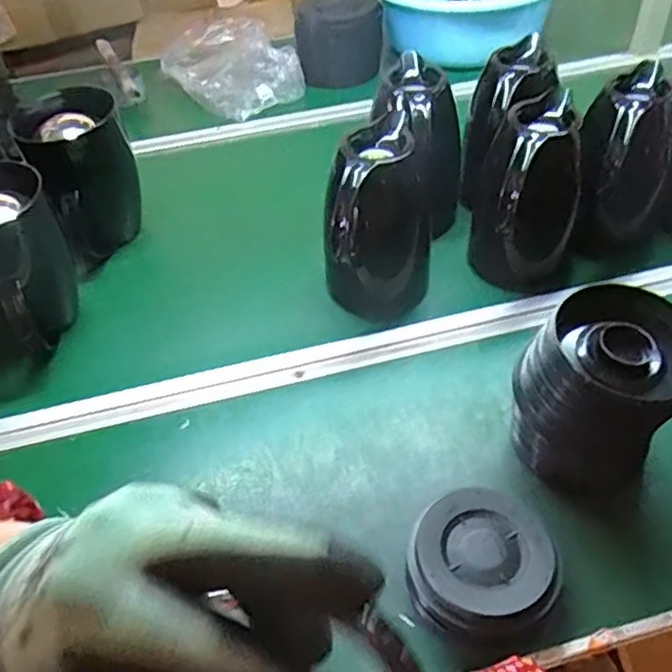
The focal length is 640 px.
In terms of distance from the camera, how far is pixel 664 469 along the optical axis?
626mm

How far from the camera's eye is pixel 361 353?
28.93 inches

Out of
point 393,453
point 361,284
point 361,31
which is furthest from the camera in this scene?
point 361,31

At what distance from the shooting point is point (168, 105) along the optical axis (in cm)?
118.4

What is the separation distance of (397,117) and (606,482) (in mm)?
434

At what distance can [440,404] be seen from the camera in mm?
684

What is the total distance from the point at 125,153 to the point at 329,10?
533 mm

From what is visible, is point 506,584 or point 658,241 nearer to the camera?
point 506,584

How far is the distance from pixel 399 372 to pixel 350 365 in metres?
0.056

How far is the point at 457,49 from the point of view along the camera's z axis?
3.973ft

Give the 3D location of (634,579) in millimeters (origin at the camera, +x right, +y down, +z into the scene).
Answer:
(265, 217, 570)

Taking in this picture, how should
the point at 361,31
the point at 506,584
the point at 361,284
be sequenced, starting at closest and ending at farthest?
1. the point at 506,584
2. the point at 361,284
3. the point at 361,31

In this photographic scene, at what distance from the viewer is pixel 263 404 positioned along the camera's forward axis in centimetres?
69.6

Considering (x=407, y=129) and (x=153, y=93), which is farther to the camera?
(x=153, y=93)

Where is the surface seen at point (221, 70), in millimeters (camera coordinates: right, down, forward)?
(-213, -493, 1190)

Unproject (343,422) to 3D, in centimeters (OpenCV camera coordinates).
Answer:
(0.8, 9.1, 67.4)

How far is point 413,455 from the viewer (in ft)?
2.104

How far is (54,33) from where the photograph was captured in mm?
1569

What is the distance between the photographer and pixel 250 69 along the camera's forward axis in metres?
1.142

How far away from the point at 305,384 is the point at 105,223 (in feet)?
1.232

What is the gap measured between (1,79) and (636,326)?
0.982m

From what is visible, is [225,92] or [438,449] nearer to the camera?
[438,449]

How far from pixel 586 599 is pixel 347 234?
0.413 meters
